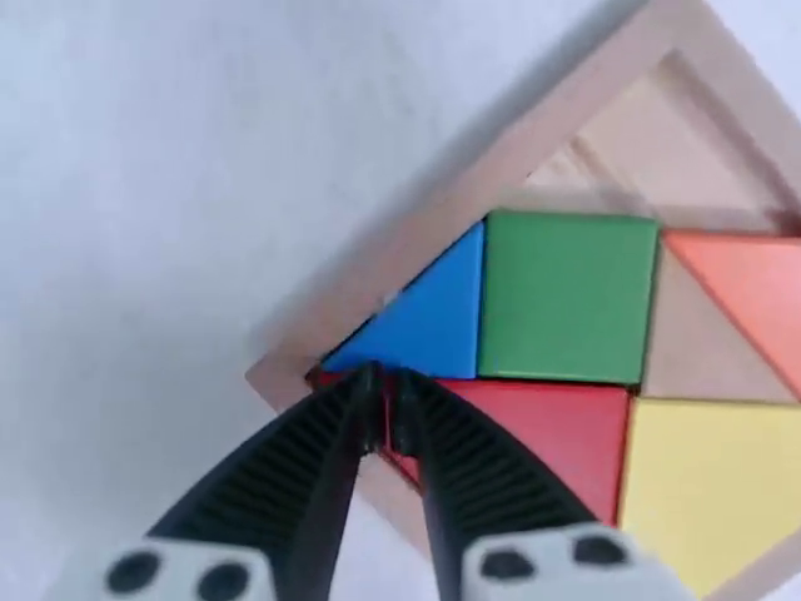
Prompt: Estimate the green square's real width, not how big it looks in the image.
Response: 33 mm.

Prompt: How far back from the lens is the green square?
Response: 116 mm.

